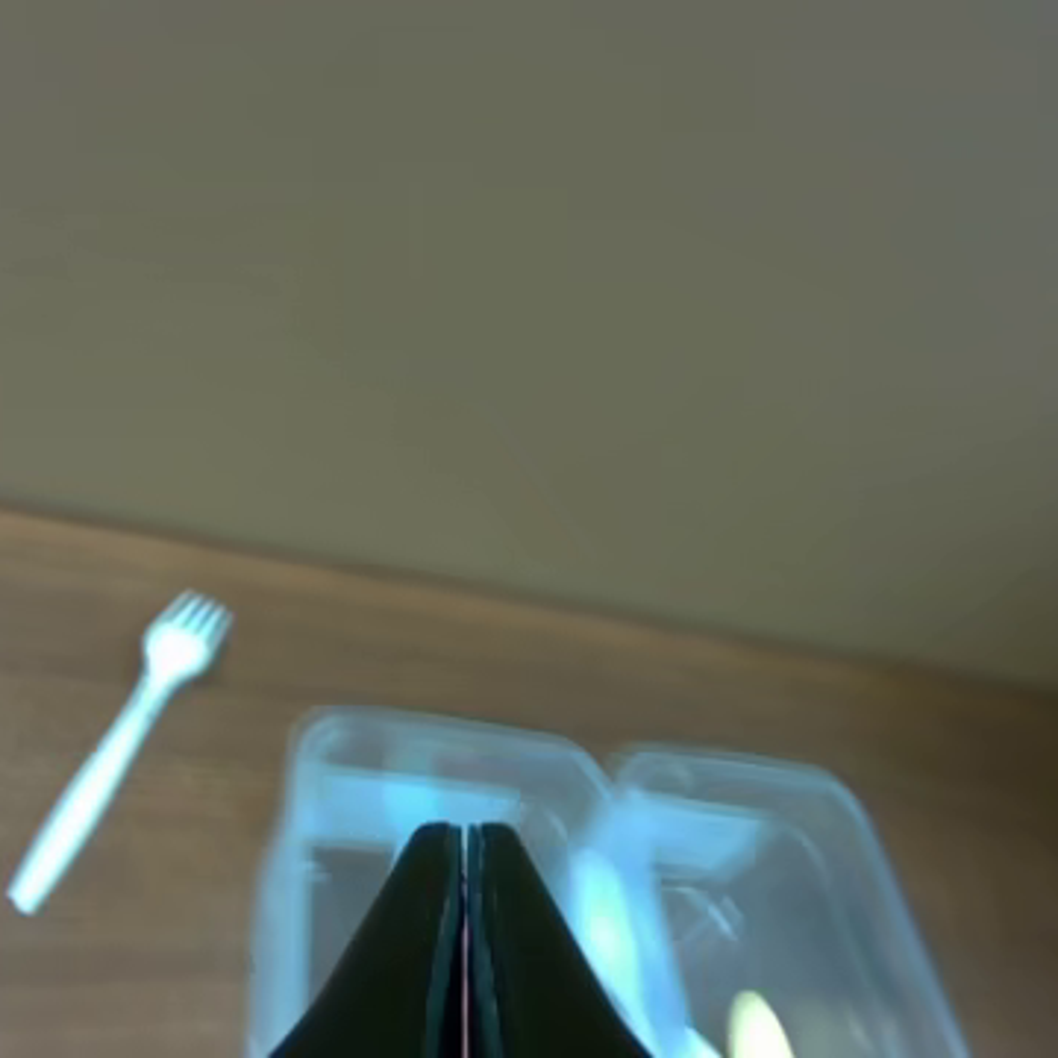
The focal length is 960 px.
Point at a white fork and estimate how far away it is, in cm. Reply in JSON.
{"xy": [183, 642], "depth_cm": 47.0}
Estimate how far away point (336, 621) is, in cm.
52.4
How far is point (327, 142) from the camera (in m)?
0.37
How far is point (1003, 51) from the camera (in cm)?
36.9
